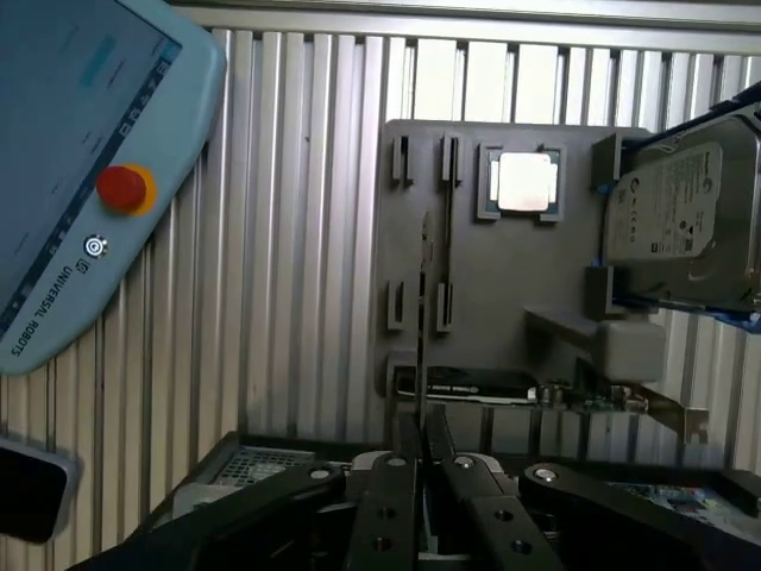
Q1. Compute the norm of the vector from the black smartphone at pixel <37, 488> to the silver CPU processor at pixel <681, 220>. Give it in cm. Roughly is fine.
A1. Around 51 centimetres

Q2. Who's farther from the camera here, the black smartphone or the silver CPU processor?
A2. The black smartphone

